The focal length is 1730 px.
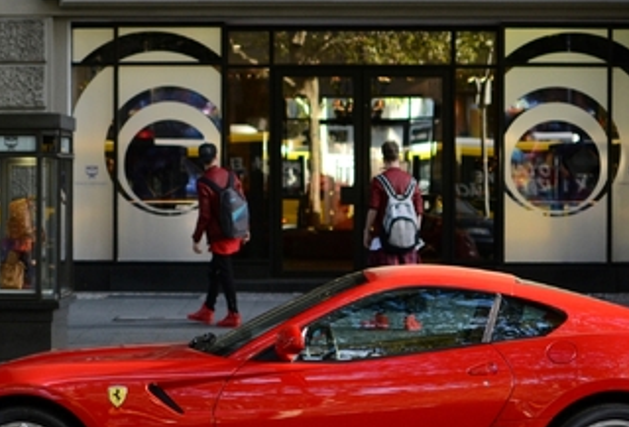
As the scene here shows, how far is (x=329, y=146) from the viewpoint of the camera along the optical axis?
2078 cm

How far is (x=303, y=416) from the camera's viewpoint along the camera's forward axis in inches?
293

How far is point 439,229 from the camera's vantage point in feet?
67.9

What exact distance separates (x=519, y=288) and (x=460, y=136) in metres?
12.9

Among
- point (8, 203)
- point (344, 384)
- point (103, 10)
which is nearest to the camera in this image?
point (344, 384)

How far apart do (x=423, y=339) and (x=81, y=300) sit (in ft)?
41.0

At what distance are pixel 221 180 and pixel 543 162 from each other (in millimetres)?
5161

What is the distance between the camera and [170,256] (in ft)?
67.4

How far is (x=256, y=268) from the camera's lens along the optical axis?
20.7 metres

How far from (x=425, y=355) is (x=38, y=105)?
13237 millimetres

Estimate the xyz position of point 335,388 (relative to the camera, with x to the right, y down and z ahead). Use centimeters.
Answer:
(9, 76, 749)

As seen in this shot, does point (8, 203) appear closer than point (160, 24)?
Yes

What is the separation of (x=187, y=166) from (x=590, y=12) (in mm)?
5023

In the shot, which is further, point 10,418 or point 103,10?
point 103,10

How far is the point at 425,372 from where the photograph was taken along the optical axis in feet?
24.7

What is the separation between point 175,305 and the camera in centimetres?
1914

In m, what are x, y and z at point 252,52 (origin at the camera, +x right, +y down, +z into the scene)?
(-0.74, -1.91, 20.64)

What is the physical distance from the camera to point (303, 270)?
20.8 m

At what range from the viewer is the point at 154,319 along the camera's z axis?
17.5 meters

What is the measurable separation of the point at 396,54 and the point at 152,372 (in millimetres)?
13418

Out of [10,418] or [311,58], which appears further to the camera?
[311,58]

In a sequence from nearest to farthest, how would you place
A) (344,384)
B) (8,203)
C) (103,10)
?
1. (344,384)
2. (8,203)
3. (103,10)

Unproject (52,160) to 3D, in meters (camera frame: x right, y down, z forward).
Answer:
(-2.06, -0.42, 13.61)
